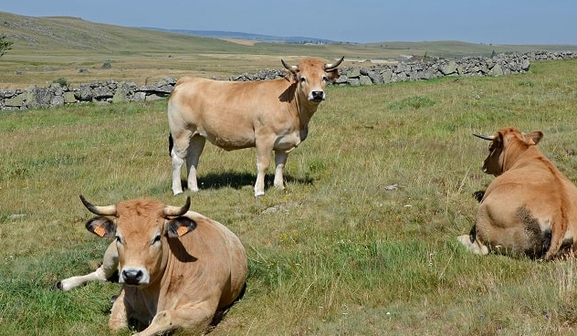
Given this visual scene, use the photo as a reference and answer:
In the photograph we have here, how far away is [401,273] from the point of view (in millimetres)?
7938

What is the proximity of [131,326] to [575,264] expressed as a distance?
4889mm

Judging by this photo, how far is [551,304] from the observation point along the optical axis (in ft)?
21.3

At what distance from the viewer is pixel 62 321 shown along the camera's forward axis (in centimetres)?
702

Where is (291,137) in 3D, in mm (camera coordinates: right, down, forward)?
(58, -554, 12557)

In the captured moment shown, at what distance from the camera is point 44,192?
1354 cm

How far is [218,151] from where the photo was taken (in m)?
16.8

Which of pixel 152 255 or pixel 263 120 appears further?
pixel 263 120

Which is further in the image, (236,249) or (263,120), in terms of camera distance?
(263,120)

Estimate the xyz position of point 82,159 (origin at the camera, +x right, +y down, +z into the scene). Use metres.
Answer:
(-4.94, -0.21, 16.62)

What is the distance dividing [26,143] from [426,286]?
14.6 meters

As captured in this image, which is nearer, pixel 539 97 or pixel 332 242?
pixel 332 242

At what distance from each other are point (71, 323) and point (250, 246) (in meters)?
2.71

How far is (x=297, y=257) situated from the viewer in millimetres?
8609

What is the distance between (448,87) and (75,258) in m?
22.5

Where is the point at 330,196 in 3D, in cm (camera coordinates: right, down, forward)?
(70, 48, 1159)

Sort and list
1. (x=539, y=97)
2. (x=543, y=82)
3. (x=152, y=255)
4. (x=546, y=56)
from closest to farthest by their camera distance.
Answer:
(x=152, y=255), (x=539, y=97), (x=543, y=82), (x=546, y=56)

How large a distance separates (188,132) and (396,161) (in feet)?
13.8

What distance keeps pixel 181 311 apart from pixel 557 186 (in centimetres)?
489

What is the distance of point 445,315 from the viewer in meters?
6.72

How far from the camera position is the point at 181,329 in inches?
257

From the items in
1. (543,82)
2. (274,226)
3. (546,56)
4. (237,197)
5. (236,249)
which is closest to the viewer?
(236,249)

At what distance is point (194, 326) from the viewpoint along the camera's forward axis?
660 centimetres
